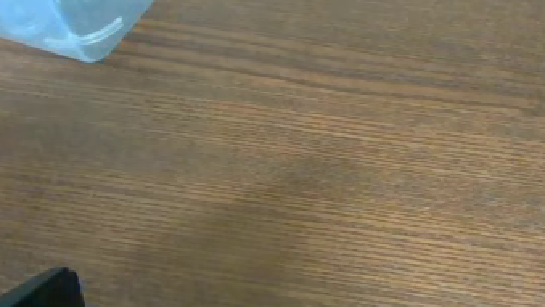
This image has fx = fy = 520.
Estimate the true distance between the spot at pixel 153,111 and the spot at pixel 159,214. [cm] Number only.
5.5
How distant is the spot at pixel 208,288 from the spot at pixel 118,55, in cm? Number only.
13.5
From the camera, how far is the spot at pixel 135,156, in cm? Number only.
24.5
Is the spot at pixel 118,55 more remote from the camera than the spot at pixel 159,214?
yes
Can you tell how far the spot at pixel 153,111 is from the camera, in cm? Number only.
25.8
